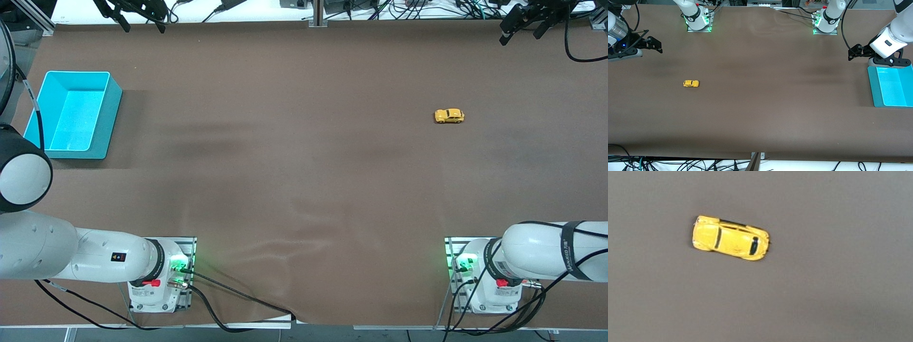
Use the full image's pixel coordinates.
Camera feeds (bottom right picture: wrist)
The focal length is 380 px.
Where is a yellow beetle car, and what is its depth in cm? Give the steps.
Position in the image: (730, 237)
Edges: (692, 230), (768, 247)
Apparent span = √((768 - 692)² + (247 - 230)²) = 78 px
Physical span ≈ 10.8 cm
Distance = focal length · physical span / apparent span = 380 · 10.8 / 78 = 52.6 cm
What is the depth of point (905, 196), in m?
0.520
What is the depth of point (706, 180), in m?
0.524
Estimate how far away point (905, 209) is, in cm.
52.4
